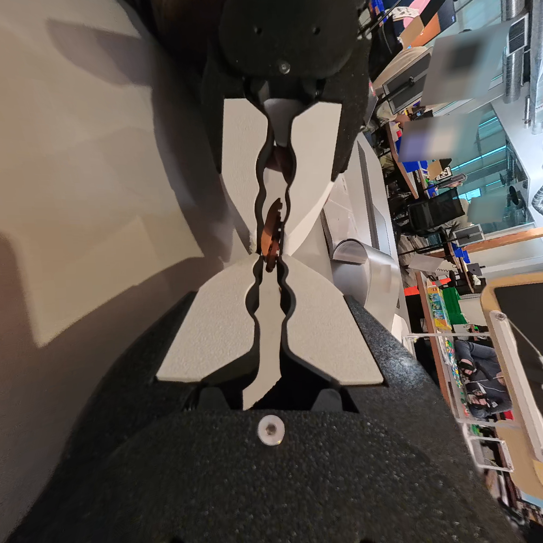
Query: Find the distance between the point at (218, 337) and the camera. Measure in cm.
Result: 7.5 cm.
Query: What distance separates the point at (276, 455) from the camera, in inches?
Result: 1.8 in.
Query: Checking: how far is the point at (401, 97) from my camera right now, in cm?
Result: 155.2 cm.
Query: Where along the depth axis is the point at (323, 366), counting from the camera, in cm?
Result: 6.8 cm.
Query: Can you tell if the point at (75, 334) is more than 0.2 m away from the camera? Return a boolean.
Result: False
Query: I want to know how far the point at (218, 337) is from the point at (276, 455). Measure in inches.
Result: 1.5 in.
